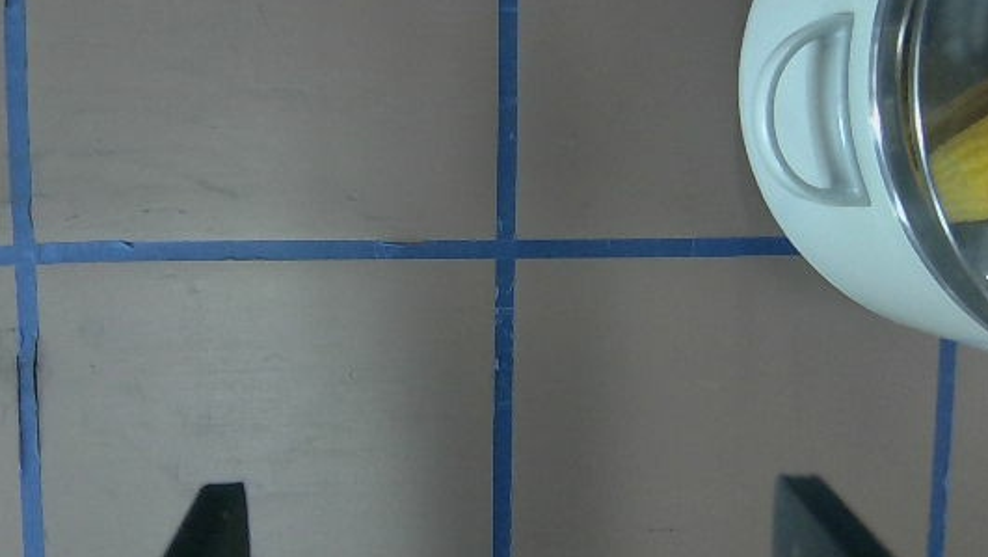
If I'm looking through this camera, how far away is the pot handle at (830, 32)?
Approximately 323 mm.

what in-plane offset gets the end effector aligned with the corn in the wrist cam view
217 mm right, 45 mm up.

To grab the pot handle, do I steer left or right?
Right.

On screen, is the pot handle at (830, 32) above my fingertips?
Yes.

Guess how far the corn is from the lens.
Approximately 364 mm.

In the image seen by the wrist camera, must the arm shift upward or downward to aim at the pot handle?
Up.

